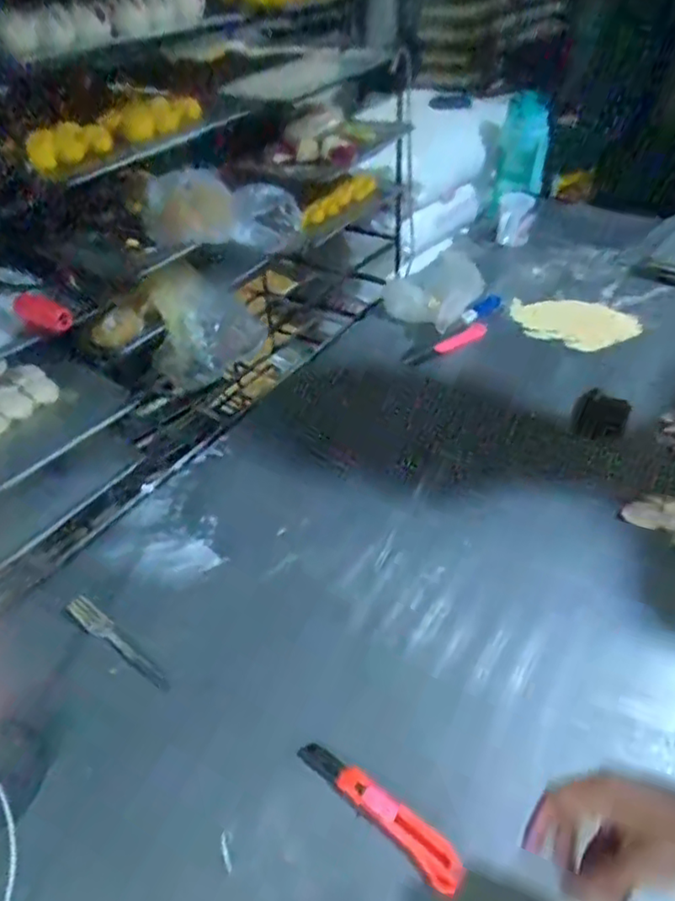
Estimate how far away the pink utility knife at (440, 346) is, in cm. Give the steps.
Edge pixels: (408, 365), (486, 324)
True size parallel to the image plane ≈ 16.7 cm
Apparent size = √((486 - 408)² + (365 - 324)²) = 88 px
Focal length ≈ 610 px
Depth = focal length × true size / apparent size = 610 × 16.7 / 88 = 115.8 cm
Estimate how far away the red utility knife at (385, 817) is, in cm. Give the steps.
Edge pixels: (313, 742), (460, 887)
True size parallel to the image plane ≈ 19.3 cm
Apparent size = √((460 - 313)² + (887 - 742)²) = 206 px
Depth = focal length × true size / apparent size = 610 × 19.3 / 206 = 57.2 cm
